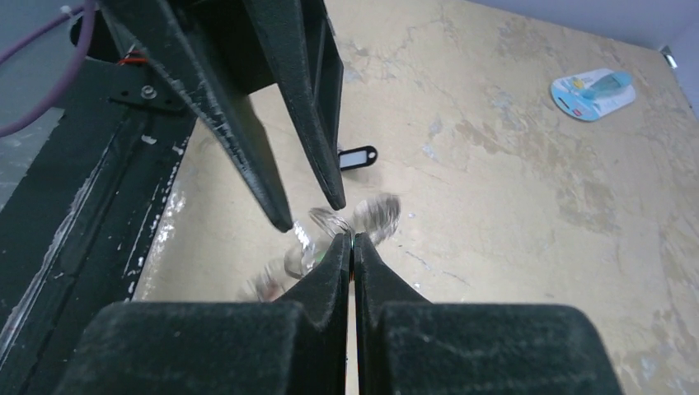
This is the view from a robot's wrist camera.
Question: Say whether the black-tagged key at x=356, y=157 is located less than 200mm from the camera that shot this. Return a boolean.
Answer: False

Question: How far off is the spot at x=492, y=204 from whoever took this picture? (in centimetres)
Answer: About 38.6cm.

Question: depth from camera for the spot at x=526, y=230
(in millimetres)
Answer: About 380mm.

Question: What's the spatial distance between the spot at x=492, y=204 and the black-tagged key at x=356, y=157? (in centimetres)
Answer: About 15.8cm.

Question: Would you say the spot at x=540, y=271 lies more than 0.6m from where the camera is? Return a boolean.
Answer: False

